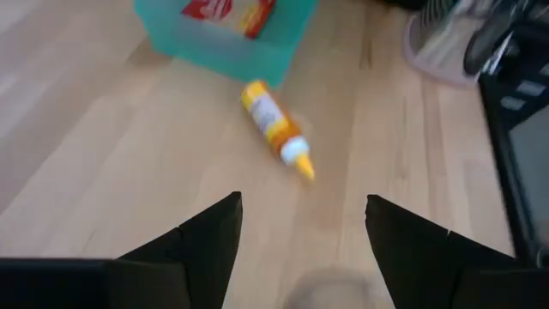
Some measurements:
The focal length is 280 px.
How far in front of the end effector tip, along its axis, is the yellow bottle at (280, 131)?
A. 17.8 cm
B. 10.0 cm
A. 17.8 cm
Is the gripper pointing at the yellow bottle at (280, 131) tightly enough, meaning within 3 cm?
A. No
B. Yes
B. Yes
